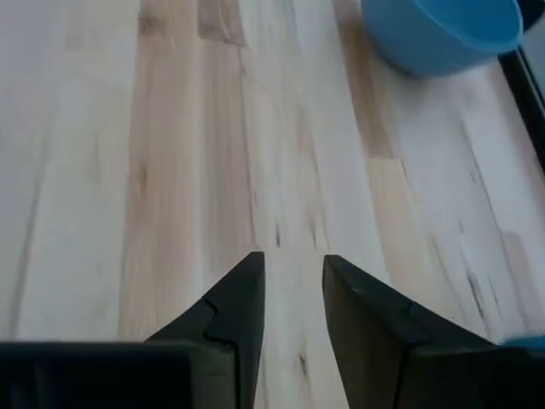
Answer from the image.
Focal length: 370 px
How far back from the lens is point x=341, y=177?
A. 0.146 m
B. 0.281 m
B
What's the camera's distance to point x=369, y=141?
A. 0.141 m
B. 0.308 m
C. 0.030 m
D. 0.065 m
B
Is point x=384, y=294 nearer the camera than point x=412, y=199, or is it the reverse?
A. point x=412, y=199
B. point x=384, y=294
B
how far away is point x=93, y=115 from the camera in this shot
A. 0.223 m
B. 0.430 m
A
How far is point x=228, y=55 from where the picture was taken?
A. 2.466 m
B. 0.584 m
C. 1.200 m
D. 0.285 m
D
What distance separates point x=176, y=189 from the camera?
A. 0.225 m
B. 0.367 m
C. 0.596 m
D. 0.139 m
A
